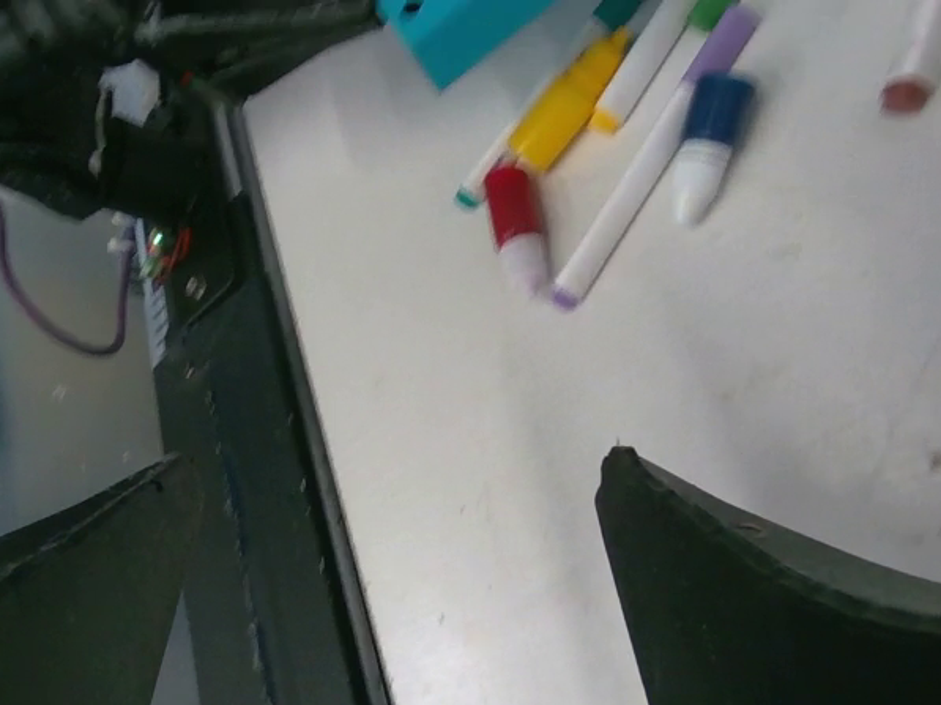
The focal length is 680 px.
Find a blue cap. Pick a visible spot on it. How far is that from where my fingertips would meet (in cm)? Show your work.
Where the fingertips would meet: pixel (398, 466), depth ≈ 14.9 cm
Blue cap: pixel (725, 93), depth ≈ 22.7 cm
Ahead = object depth - fingertip depth = 22.7 - 14.9 = 7.8 cm
Right of the fingertips ≈ 10.9 cm
Down from the fingertips ≈ -11.5 cm
Distance = √(ahead² + right² + down²) = √(7.8² + 10.9² + (-11.5)²) = 17.7 cm
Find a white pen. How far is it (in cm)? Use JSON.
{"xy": [735, 30], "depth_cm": 23.8}
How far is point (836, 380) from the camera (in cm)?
21.3
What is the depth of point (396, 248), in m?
0.345
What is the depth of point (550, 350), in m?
0.281
